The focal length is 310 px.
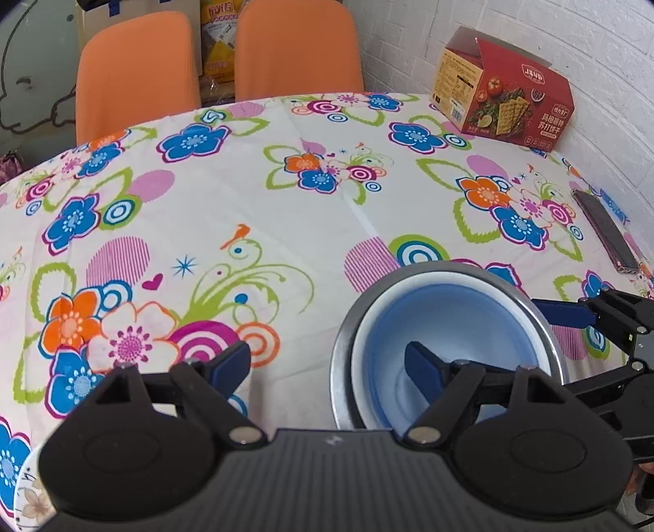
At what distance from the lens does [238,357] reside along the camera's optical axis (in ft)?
0.41

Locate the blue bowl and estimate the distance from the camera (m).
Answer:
(445,323), 0.167 m

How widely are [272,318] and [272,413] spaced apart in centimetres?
6.1

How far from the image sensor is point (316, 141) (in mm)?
324

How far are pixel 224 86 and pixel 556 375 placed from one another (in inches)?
44.85

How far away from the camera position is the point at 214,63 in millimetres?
833

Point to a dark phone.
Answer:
(606, 228)

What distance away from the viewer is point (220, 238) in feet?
0.74

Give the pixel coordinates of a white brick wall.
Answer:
(551, 32)

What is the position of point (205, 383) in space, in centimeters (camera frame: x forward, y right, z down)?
(8.1, -4.0, 3.3)

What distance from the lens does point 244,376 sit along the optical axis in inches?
5.18

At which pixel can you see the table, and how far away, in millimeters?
(254, 196), 256 millimeters

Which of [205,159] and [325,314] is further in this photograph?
[205,159]

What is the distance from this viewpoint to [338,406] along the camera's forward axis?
4.83 inches

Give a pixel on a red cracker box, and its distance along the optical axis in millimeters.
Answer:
(505, 92), 340 millimeters

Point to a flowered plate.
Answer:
(24,497)

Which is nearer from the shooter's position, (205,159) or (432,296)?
(432,296)

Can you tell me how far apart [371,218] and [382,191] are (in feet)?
0.14

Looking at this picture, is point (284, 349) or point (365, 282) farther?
point (365, 282)

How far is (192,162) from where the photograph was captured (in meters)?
0.28

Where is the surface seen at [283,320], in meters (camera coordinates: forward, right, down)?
(0.192, -0.035, 0.031)

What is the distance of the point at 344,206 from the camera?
0.26m

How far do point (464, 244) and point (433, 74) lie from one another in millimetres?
687
